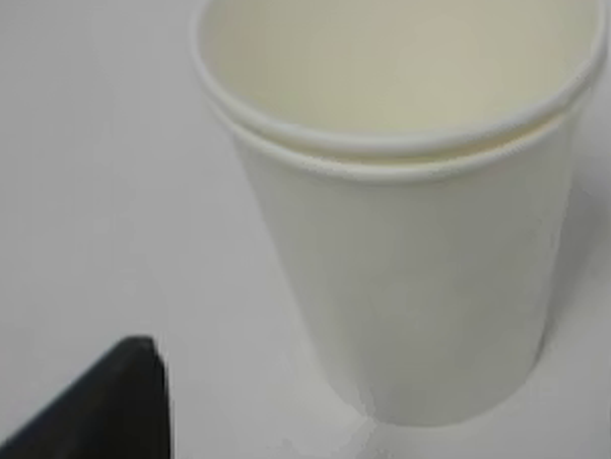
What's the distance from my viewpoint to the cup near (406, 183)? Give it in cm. 15.3 cm.
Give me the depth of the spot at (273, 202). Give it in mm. 176 mm.
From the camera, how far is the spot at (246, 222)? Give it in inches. 10.6 in.
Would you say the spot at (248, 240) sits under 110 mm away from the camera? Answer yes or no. No.
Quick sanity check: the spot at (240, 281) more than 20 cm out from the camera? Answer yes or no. Yes.
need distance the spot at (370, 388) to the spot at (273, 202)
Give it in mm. 55 mm.
